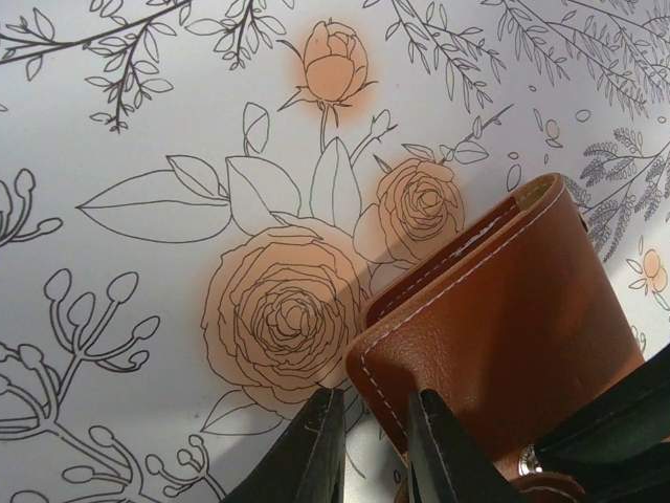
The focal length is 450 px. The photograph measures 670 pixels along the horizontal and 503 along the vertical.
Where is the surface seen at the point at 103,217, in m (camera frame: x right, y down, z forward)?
(-0.041, -0.006, 0.083)

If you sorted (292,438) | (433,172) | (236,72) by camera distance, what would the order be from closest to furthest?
(292,438)
(236,72)
(433,172)

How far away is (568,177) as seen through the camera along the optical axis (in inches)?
5.36

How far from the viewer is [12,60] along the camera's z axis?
0.08 metres

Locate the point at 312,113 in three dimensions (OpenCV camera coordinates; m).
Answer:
(-0.005, -0.030, 0.100)

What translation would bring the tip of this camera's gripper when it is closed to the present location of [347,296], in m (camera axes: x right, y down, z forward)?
(-0.006, -0.024, 0.008)

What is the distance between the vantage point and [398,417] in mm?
94

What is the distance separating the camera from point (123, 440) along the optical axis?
8.4 cm

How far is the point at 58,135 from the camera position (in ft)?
0.26

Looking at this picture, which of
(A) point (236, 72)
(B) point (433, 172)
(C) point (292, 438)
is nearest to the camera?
(C) point (292, 438)

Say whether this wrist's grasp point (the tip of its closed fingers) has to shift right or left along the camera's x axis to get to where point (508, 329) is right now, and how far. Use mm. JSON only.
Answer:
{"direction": "right", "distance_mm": 31}

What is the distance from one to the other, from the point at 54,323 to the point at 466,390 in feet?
0.27

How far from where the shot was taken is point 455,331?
9.8 cm

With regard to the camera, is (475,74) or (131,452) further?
(475,74)

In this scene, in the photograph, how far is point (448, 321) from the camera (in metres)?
0.10

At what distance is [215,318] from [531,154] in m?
0.10

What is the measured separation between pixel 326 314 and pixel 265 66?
54 millimetres

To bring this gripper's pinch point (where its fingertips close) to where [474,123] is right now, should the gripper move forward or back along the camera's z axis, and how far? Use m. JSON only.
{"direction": "forward", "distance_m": 0.025}

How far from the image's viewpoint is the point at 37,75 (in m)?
0.08

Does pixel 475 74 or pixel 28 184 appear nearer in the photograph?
pixel 28 184

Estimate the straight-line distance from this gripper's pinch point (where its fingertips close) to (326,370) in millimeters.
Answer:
15

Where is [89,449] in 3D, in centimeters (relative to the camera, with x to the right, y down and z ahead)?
(-4.2, 3.4, 8.1)

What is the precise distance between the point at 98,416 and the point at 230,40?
75 mm

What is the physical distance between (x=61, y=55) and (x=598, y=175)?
14.8cm

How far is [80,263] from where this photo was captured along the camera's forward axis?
0.267ft

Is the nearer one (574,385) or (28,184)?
(28,184)
